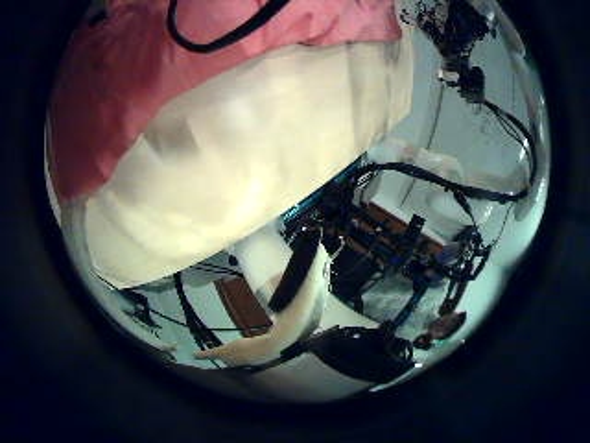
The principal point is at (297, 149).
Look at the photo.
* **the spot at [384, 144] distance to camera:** 39 centimeters
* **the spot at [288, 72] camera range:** 14 centimeters
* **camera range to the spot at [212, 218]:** 15 centimeters
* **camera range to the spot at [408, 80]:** 42 centimeters
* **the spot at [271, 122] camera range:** 15 centimeters
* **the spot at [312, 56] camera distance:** 15 centimeters
